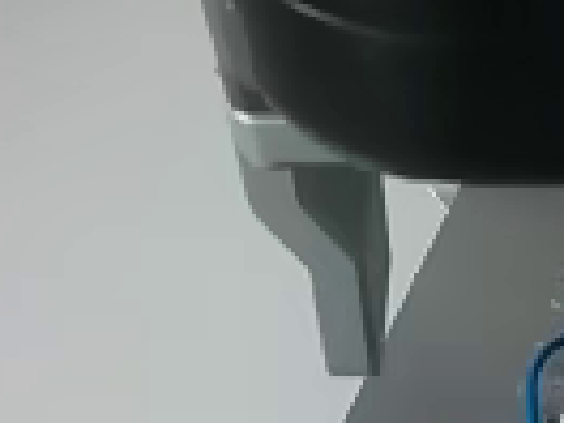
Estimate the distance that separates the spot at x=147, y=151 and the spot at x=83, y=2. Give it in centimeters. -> The distance is about 39.5 cm.
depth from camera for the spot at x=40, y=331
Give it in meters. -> Close to 1.149 m.
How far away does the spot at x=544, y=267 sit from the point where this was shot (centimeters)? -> The camera is 44.1 cm from the spot at x=544, y=267.
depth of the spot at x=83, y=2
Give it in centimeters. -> I'd say 168.5 cm.
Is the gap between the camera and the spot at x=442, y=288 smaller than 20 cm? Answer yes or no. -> No
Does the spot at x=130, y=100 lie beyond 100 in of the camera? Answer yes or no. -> No
